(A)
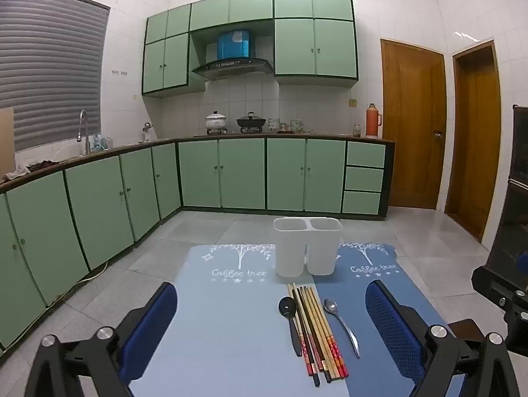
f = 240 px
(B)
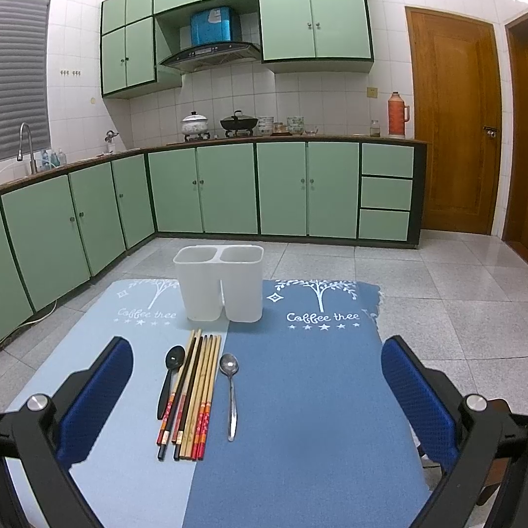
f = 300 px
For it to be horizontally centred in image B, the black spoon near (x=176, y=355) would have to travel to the right.
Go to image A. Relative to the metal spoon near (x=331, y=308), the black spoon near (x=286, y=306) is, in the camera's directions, 9 cm to the left, 1 cm up and 1 cm forward.
